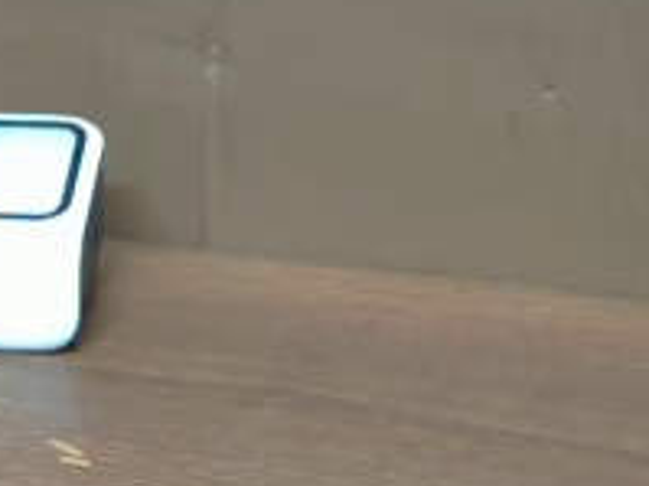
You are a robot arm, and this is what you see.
Tell me the distance from the camera to the point at [353, 197]. Answer in centimeters. No need to be exact. Format: JSON
Answer:
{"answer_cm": 64}
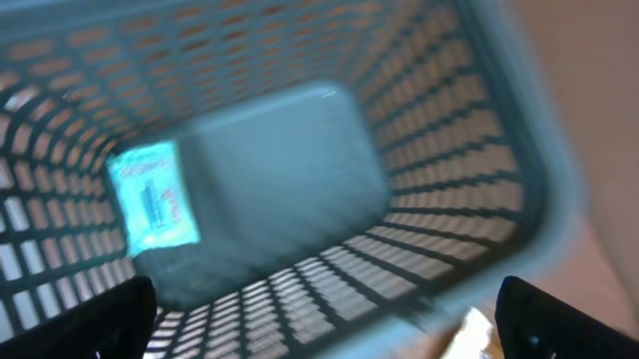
Tell me the distance from the camera to the point at [228, 257]. Answer in centimeters. No need to be exact. Format: JSON
Answer:
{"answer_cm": 42}
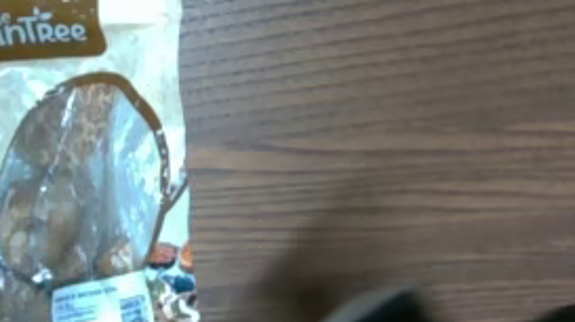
Tell me the distance from the camera to the point at [439, 200]. Answer in centimeters. No need to be exact. Format: JSON
Answer:
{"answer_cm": 40}
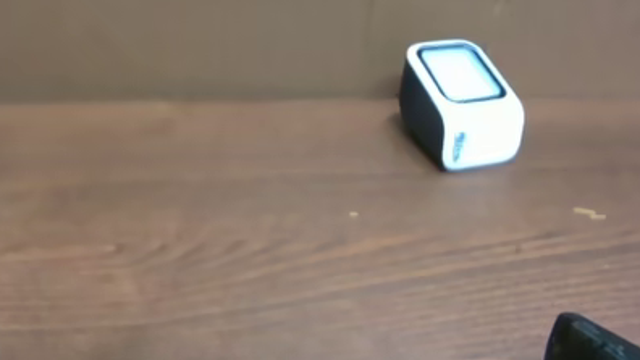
Tell me the distance from the camera to the point at [152, 125]. Answer in centimeters. No need to be exact. Format: JSON
Answer:
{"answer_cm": 57}
